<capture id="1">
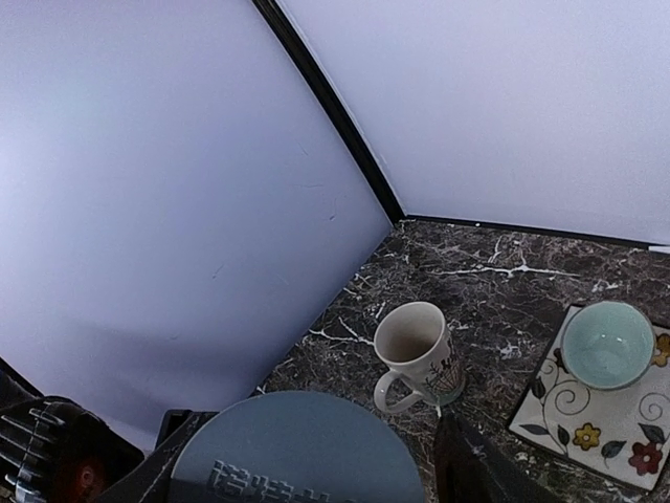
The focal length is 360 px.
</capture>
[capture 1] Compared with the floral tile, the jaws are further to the left in the image.
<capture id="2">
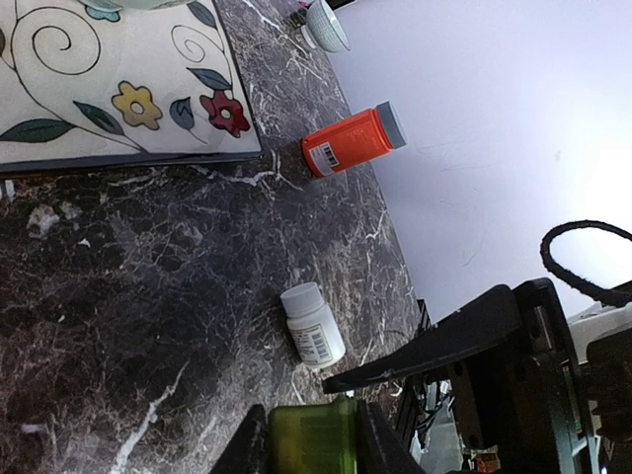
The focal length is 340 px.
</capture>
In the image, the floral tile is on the left.
